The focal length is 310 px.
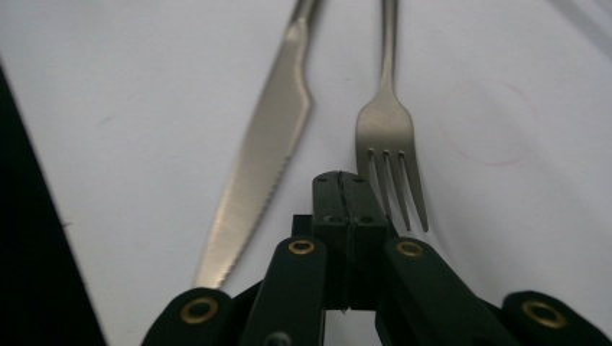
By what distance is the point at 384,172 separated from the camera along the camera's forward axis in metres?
0.115

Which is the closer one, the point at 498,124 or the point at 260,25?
the point at 498,124

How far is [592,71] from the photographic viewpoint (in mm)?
128

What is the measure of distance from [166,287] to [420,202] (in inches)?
3.87

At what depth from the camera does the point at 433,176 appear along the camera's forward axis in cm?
11.9

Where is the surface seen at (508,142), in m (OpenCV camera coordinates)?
(0.079, -0.012, 0.121)

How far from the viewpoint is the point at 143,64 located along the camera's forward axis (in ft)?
0.470

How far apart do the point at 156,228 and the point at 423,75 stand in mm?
125

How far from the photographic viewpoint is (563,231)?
0.362 ft

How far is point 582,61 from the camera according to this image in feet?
0.424

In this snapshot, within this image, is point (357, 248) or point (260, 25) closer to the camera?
point (357, 248)

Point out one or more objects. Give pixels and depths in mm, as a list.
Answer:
- fork tines (394, 166): 120 mm
- knife blade (267, 144): 127 mm

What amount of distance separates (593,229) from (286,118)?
4.69 inches

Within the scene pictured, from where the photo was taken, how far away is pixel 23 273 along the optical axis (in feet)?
0.391

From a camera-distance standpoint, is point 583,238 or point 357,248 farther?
point 583,238

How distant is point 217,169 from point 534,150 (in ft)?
0.406

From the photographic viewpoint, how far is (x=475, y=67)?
0.132 m

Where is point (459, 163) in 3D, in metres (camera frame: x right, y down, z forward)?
(0.059, -0.004, 0.120)
